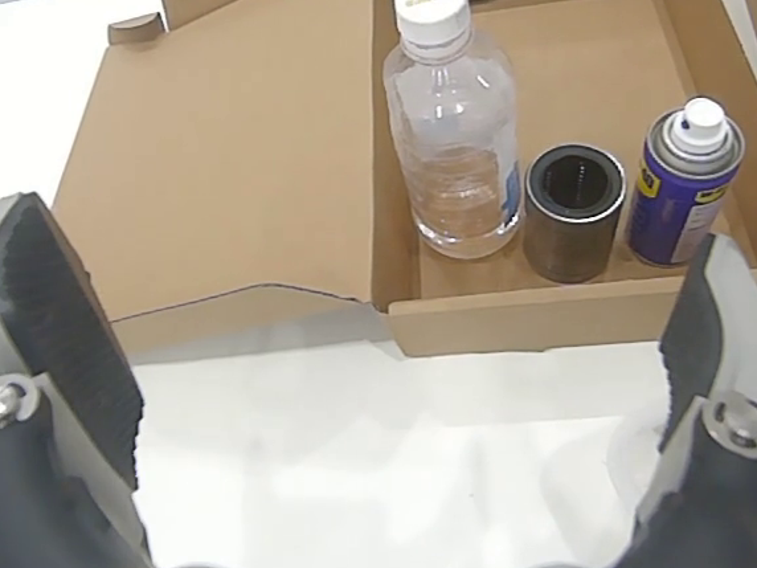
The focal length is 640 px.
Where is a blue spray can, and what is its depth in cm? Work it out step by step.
Position in the image: (688, 184)
Endpoints: (639, 163), (722, 201)
Apparent size = √((722 − 639)² + (201 − 163)²) = 91 px
Physical size ≈ 4.2 cm
Distance = focal length × physical size ÷ apparent size = 640 × 4.2 ÷ 91 = 29.5 cm
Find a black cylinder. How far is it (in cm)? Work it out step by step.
Position in the image: (577, 189)
Endpoints: (524, 211), (620, 217)
Apparent size = √((620 − 524)² + (217 − 211)²) = 96 px
Physical size ≈ 4.7 cm
Distance = focal length × physical size ÷ apparent size = 640 × 4.7 ÷ 96 = 31.3 cm
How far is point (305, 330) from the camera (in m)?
0.39
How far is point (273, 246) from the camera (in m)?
0.36
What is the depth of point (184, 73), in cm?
50.6
